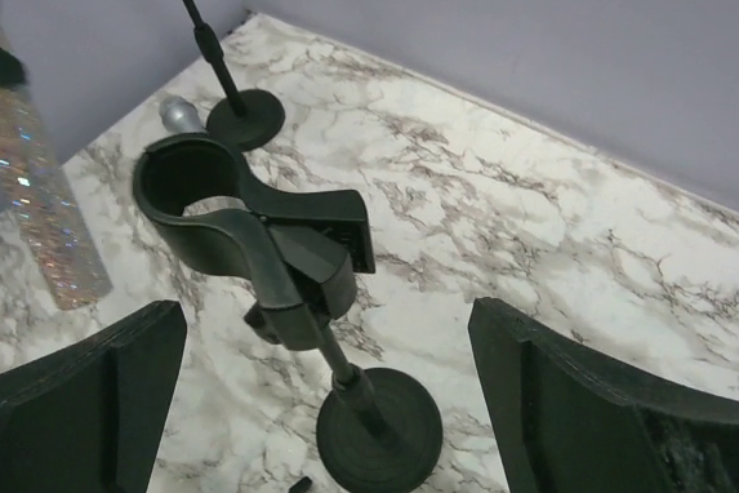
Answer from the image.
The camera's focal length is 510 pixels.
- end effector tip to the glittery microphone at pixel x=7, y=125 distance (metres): 0.272
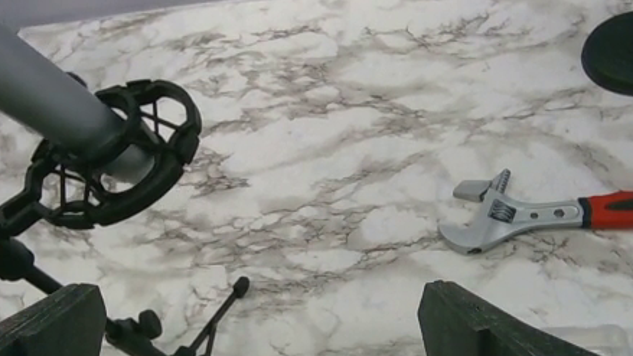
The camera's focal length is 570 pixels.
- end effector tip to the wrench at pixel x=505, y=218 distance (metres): 0.422
